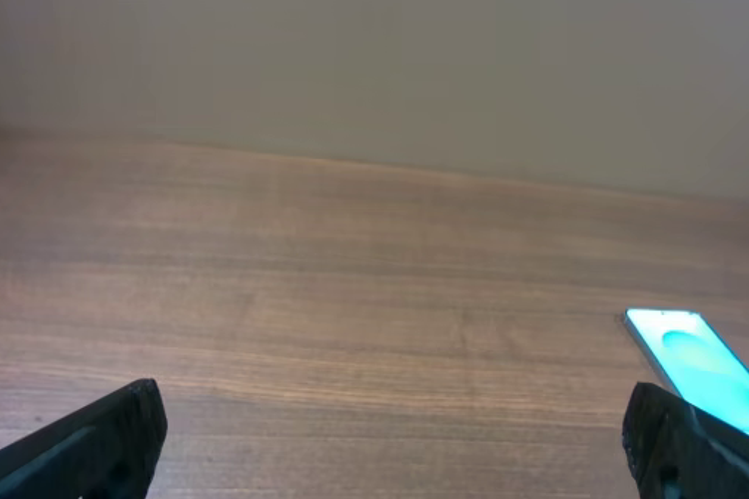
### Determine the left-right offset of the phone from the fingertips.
Right 0.217 meters

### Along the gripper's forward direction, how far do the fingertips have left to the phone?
About 0.205 meters

